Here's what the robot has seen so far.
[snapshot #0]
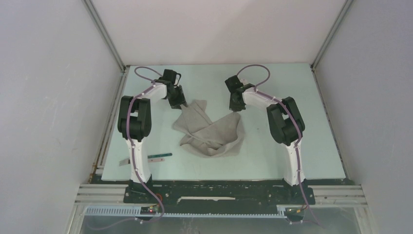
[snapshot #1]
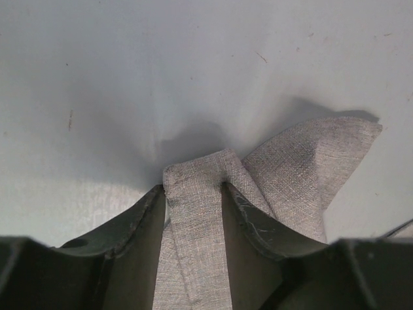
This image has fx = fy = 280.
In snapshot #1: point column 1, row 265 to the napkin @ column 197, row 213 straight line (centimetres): 12.7
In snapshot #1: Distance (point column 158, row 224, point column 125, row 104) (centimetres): 5.7
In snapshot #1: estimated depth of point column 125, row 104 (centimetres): 12.0
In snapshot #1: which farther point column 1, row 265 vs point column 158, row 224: point column 158, row 224
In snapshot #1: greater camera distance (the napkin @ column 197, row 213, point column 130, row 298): napkin @ column 197, row 213
